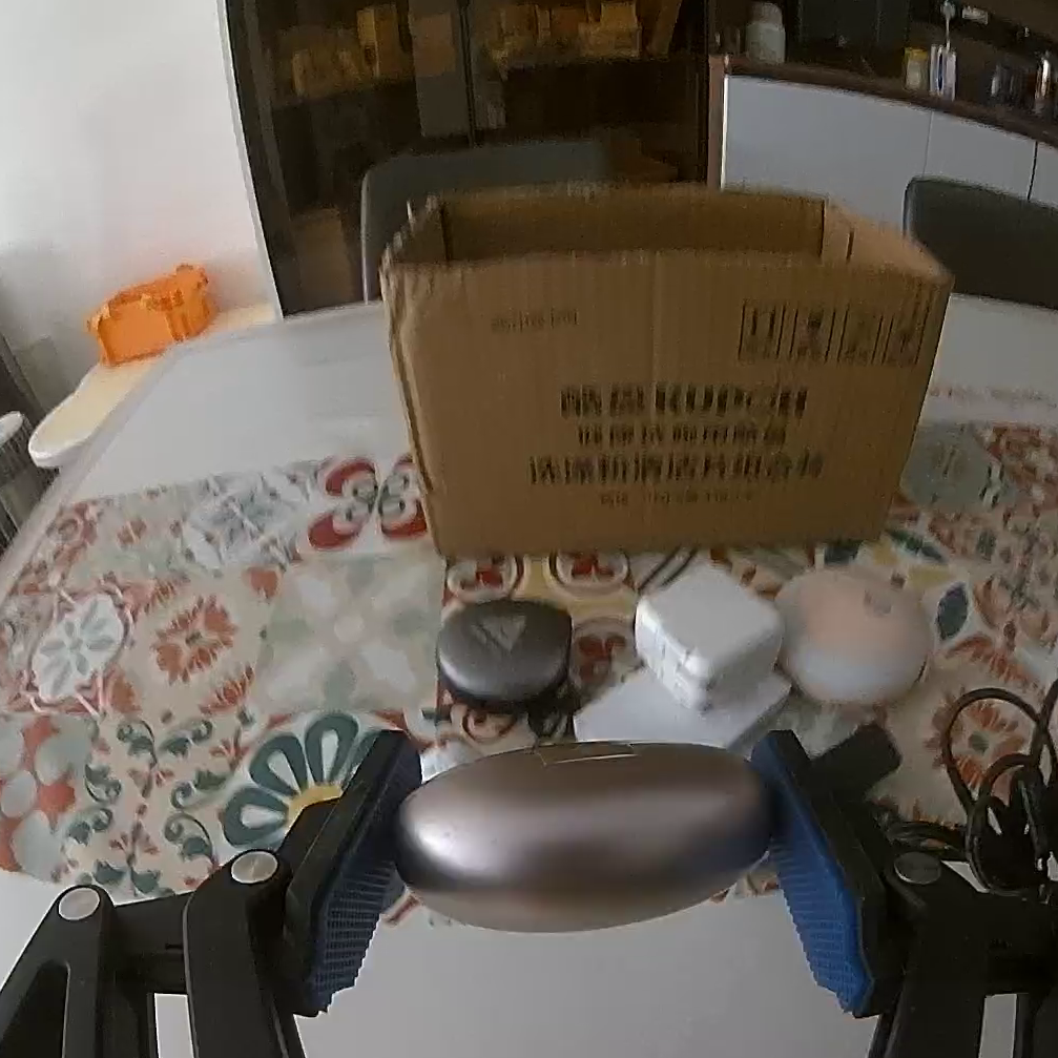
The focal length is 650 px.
(1) Hey, quick one: which is bigger in the real world, the open cardboard box at (666, 369) or the smooth grey oval case at (582, 836)?
Solution: the open cardboard box
(2) Hey, can you tell me if the white charger is narrower than 0.1 metres? Answer yes or no.
Solution: yes
(3) If the white charger were picked up and set down at the black round case at (503, 652), which way would it have moved across the image: left or right?
Solution: left
(4) Moving the open cardboard box at (666, 369) horizontally to reach the black round case at (503, 652): right or left?
Solution: left
(5) Against the black round case at (503, 652) as a reference, what is the depth of the smooth grey oval case at (582, 836) relative to the camera? Answer farther or closer.
Solution: closer
(6) In image coordinates, must the white charger move up or down to reach the open cardboard box at (666, 369)?
Solution: up
(7) Which way in the image, up or down, should the robot move the open cardboard box at (666, 369) to put it at the black round case at (503, 652)?
Solution: down
